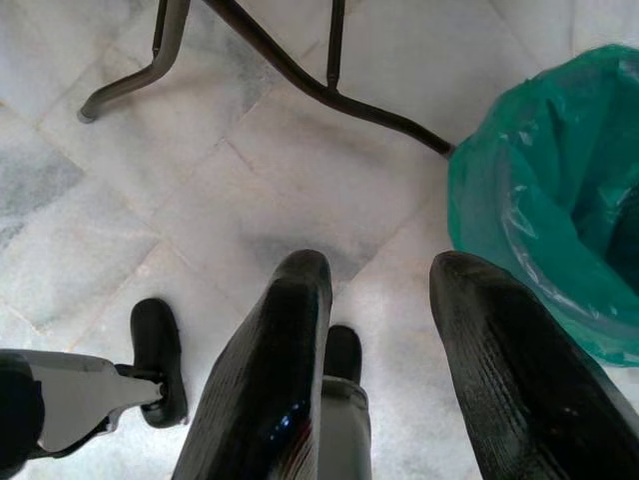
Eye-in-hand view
Which object lies further away from the lens, the point at (597, 75) or the point at (393, 310)? -> I'd go with the point at (393, 310).
Compute the norm of the vector from the point at (393, 310) to the point at (484, 46). -> Approximately 48.7 centimetres.
When you look at this picture and think about how far things are from the camera, which would you say is nearer, the point at (312, 201) or the point at (622, 349)? -> The point at (622, 349), I think.
please estimate depth for the point at (390, 52) -> About 69.9 centimetres.
I'd like to know the distance between the point at (622, 349) and the point at (157, 305). -> Approximately 60.7 centimetres.
What's the depth of the point at (157, 305) in this frame? -> The point at (157, 305) sits about 64.5 centimetres away.
What's the z-distance of the point at (484, 46) from the camera? -> Depth: 70.2 centimetres.
distance the point at (312, 201) and the point at (597, 75) -> Somewhere around 41.2 centimetres.
